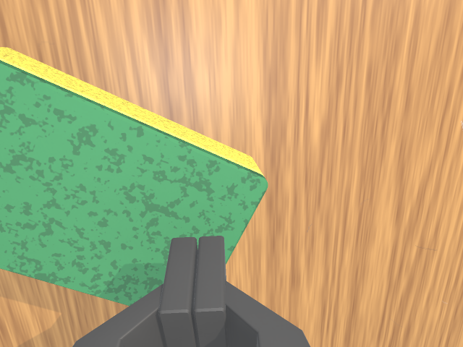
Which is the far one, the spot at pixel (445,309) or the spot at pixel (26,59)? the spot at pixel (445,309)
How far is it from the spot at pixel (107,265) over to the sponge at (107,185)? about 3.4cm
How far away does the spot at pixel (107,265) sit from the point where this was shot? about 12.4cm
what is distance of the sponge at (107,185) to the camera about 11.4cm
